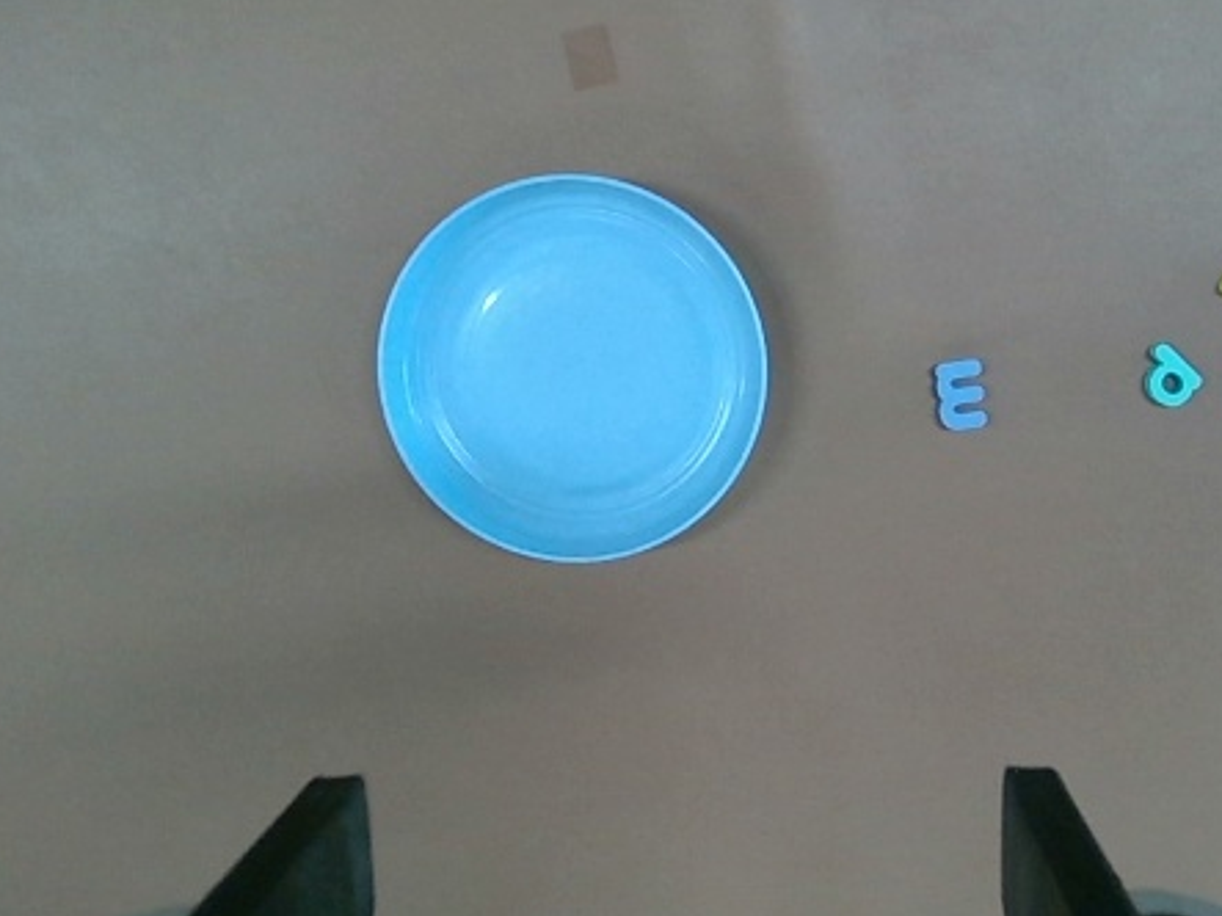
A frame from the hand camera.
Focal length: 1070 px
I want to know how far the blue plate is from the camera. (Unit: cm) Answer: ~56.1 centimetres
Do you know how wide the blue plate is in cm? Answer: ~19.7 centimetres
